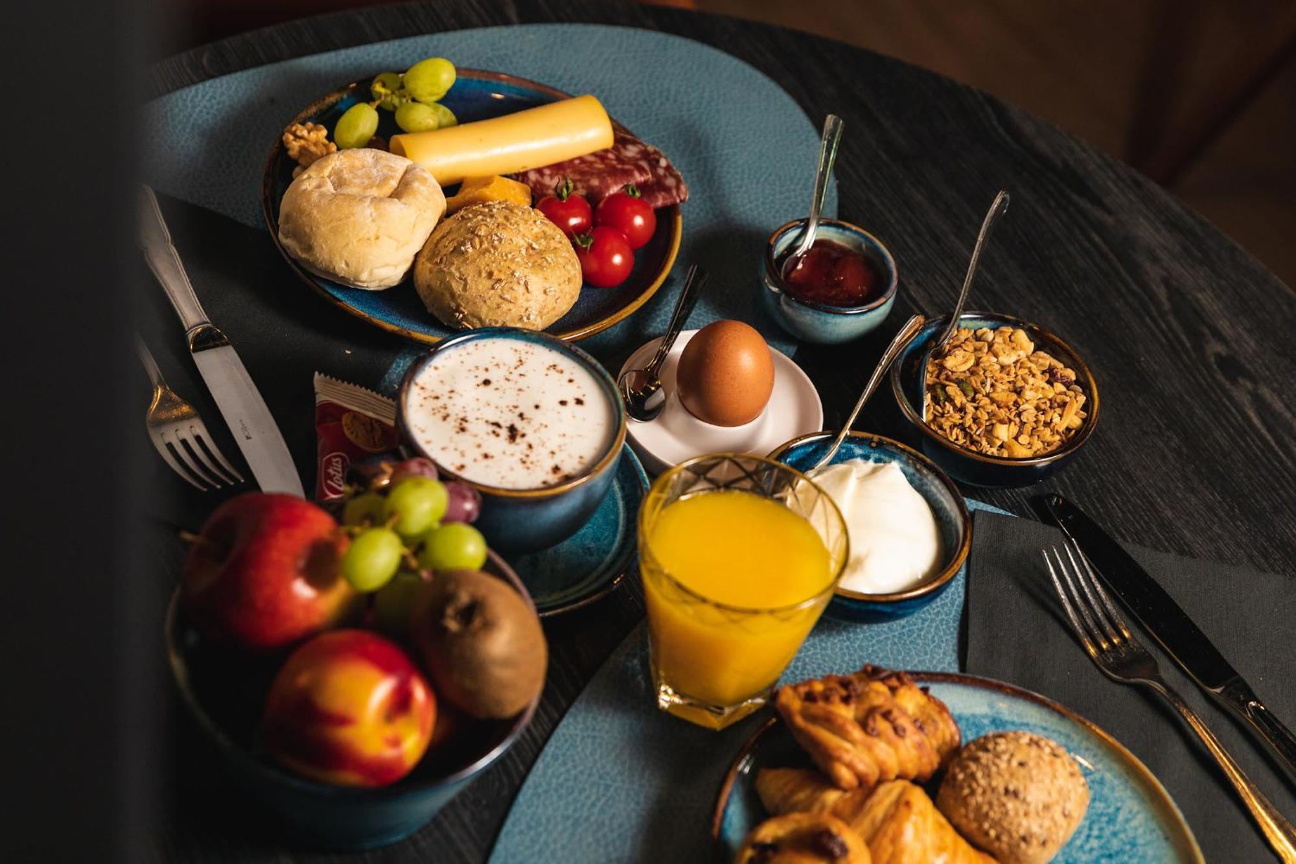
I'm wondering whether the glass of orange juice @ (732, 579) is less wide than 5 cm.
no
The glass of orange juice @ (732, 579): how long? A rough figure will do.
11 cm
Between the teal placemat @ (602, 61) and the silver knife @ (218, 360), which is at greater depth?
the teal placemat
Does the width of the silver knife @ (218, 360) exceed 3 cm?
no
In the real world, how long is the blue ceramic plate @ (402, 299)? A rough figure will do.
22 cm
